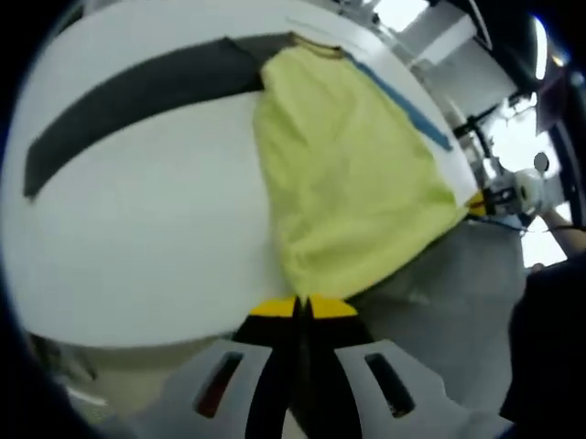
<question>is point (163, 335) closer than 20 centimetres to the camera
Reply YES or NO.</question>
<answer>YES</answer>
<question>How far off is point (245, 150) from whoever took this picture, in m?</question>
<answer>~0.150 metres</answer>
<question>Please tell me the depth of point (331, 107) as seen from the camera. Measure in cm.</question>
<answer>~21.0 centimetres</answer>
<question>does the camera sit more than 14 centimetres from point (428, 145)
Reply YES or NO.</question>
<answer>YES</answer>
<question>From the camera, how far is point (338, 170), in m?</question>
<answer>~0.179 metres</answer>
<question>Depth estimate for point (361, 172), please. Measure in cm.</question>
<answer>~19.5 centimetres</answer>
